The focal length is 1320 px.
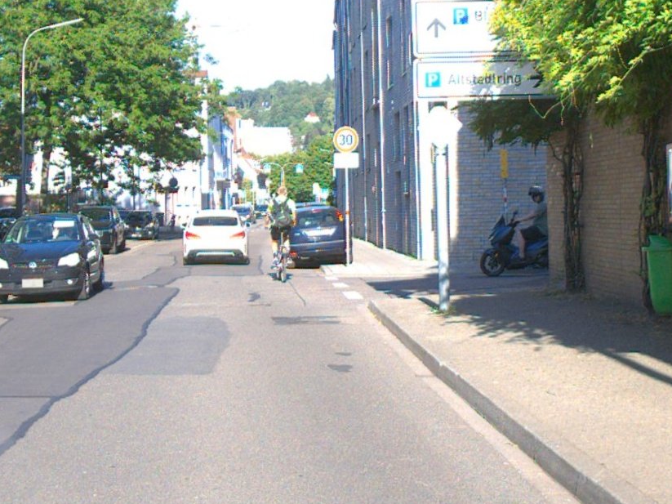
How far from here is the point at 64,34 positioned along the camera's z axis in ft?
175

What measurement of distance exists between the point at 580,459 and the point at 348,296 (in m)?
14.2

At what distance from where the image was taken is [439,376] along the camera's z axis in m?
12.6

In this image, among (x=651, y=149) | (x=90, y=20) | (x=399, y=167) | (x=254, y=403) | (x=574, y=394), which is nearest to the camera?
(x=574, y=394)

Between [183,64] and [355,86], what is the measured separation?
37.1 feet

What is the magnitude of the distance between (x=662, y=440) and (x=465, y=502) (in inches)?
58.0

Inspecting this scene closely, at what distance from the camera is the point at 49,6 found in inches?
2369

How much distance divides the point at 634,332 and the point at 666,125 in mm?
2357

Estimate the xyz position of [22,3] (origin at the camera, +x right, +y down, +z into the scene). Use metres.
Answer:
(-13.32, -10.04, 55.00)

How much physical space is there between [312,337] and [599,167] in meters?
4.65

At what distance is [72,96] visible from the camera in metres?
60.0

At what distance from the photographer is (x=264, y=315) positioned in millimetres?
18700

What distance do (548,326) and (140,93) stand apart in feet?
140

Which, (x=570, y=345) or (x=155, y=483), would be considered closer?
(x=155, y=483)

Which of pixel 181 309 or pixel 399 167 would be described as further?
pixel 399 167

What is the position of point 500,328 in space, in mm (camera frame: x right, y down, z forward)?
(1813, 810, 14817)

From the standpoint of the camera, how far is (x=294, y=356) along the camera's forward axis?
14188 millimetres

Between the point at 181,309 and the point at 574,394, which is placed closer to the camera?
the point at 574,394

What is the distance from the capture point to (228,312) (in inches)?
766

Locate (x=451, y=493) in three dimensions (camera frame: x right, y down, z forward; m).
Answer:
(0.64, 1.30, 7.53)

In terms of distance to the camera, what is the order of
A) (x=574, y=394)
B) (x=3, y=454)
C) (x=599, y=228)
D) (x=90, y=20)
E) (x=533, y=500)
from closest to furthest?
(x=533, y=500)
(x=3, y=454)
(x=574, y=394)
(x=599, y=228)
(x=90, y=20)

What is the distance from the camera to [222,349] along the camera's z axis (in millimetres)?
14941

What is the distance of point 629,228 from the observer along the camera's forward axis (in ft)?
53.8
